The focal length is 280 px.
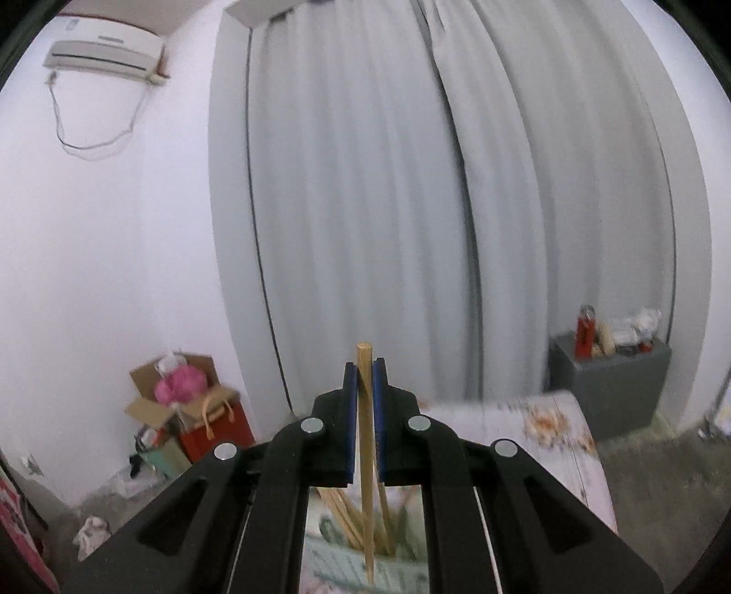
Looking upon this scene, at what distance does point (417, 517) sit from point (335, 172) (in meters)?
1.188

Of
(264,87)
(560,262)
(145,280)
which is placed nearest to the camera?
(560,262)

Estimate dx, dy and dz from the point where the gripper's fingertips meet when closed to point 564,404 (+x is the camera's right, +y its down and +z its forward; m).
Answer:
(0.492, 0.214, 0.395)

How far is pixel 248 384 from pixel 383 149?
46.84 inches

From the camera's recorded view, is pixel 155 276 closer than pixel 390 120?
No

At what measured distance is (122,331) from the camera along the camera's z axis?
1.053 metres

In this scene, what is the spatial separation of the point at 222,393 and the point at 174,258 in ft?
2.227

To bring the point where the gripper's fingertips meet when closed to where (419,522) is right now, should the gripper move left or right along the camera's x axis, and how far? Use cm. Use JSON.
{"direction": "right", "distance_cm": 5.5}

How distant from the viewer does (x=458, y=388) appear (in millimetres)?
1134

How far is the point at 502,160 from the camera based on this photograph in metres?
0.823

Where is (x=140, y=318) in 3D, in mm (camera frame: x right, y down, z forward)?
(-1196, 90, 1166)

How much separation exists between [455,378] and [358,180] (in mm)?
927

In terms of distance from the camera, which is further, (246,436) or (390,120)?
(246,436)

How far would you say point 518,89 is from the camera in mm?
780

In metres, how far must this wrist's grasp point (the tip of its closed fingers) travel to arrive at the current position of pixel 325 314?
1.158

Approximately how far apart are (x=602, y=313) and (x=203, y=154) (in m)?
1.938

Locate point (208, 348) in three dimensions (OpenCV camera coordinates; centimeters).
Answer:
(-74.0, 22.2, 119.1)

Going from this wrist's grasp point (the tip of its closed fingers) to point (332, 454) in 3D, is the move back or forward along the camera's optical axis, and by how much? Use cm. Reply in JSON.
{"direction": "back", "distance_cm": 5.8}

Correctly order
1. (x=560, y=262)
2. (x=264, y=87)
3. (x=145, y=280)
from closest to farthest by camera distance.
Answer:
1. (x=560, y=262)
2. (x=264, y=87)
3. (x=145, y=280)

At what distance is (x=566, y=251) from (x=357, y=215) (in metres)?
0.905

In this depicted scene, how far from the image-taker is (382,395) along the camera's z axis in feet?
0.333

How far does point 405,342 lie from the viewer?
1165 millimetres

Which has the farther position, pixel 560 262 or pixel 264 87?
pixel 264 87

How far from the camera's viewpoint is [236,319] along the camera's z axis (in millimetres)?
1160

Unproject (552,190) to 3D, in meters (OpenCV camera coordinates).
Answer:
(0.769, -0.451, 0.885)

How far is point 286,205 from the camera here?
3.967 feet

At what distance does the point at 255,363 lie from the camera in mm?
1250
